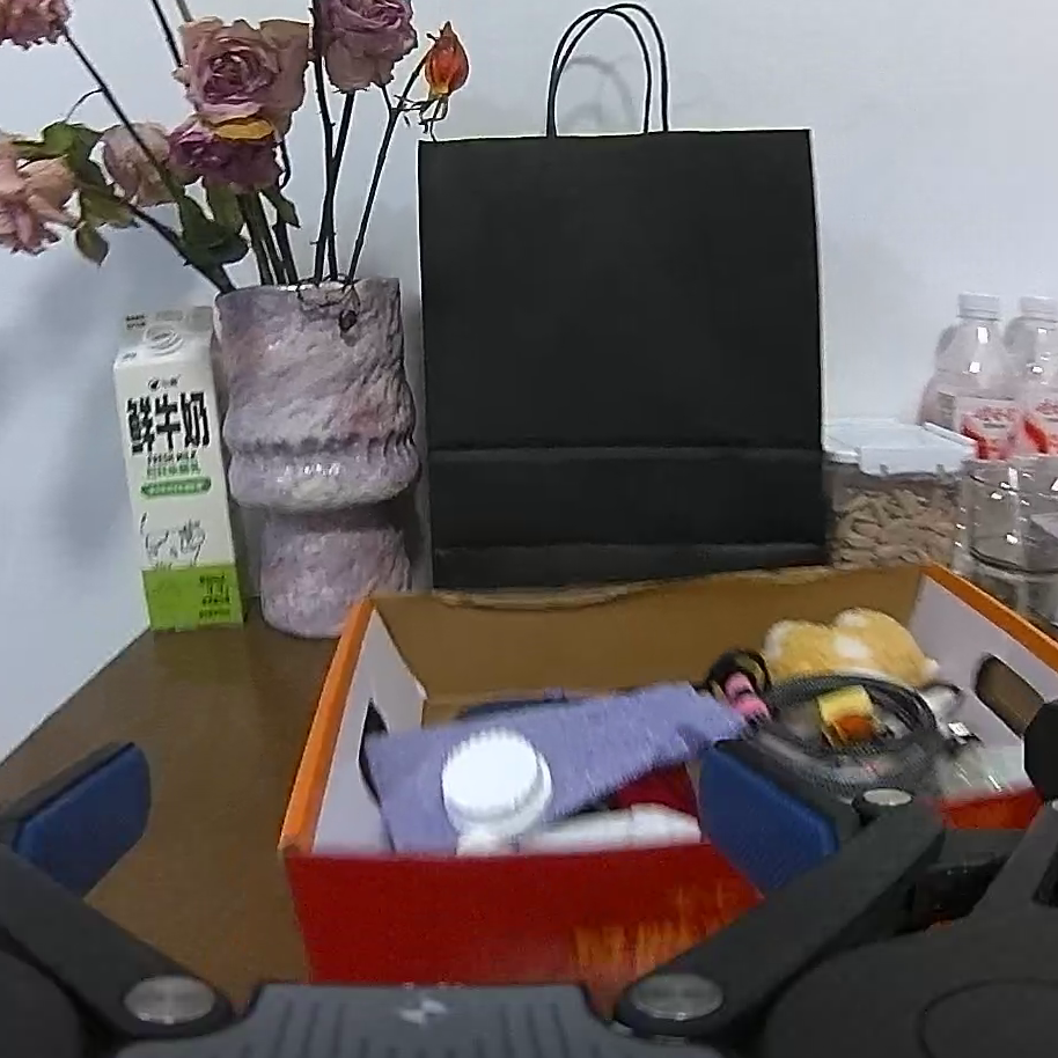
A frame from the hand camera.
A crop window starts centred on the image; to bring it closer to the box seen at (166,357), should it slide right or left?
left
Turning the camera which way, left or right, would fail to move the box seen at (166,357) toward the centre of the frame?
right
